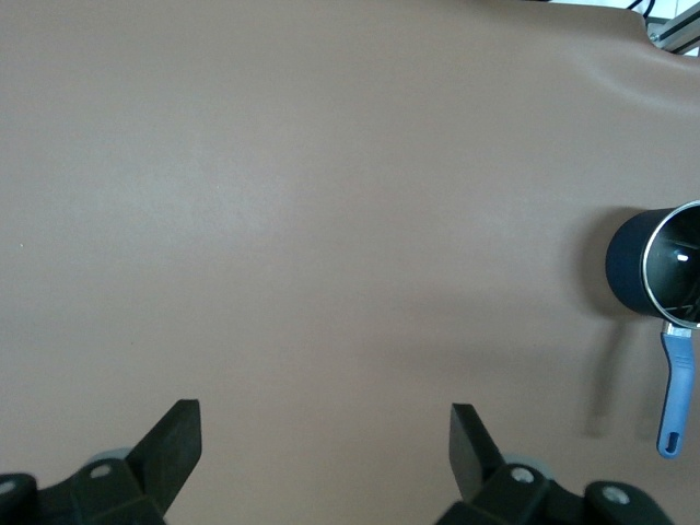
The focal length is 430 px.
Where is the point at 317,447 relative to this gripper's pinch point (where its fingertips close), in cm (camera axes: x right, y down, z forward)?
(-4.3, 20.7, 46.5)

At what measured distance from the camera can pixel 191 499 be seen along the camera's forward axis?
62.6 cm

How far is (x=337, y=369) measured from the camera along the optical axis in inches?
24.62

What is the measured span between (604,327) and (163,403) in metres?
0.668

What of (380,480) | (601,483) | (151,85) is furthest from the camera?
(380,480)

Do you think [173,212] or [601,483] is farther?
[173,212]

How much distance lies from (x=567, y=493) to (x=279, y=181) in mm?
559

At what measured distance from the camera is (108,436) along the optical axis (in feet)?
2.023

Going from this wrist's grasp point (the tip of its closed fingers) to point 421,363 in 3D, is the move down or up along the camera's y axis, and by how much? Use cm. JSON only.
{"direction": "down", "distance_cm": 8.1}

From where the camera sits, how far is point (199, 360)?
0.617 meters

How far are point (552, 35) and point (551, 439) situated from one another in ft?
1.979

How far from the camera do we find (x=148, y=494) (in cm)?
11.7

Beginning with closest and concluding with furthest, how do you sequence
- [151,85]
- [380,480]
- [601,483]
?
[601,483] → [151,85] → [380,480]

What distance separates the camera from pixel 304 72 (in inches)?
23.78

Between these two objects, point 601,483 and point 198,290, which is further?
point 198,290

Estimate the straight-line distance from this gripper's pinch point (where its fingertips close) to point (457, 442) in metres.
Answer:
0.051

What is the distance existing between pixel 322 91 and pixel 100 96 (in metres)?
0.313

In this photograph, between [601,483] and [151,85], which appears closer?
[601,483]

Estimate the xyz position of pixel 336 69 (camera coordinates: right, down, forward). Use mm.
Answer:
(-24, -284, 606)

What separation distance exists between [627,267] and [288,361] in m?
0.497

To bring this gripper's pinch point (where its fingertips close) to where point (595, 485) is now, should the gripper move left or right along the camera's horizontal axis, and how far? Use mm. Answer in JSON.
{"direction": "right", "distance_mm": 68}

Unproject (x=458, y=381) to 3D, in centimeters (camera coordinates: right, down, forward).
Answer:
(15.8, 17.1, 63.3)

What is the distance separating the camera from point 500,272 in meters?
0.629

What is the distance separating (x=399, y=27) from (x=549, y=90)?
0.238 metres

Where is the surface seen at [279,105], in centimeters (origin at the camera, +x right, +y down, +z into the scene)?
(-10.6, -23.1, 60.5)

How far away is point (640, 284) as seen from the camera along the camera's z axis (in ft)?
1.849

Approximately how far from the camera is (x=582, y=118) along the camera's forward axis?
2.047 feet
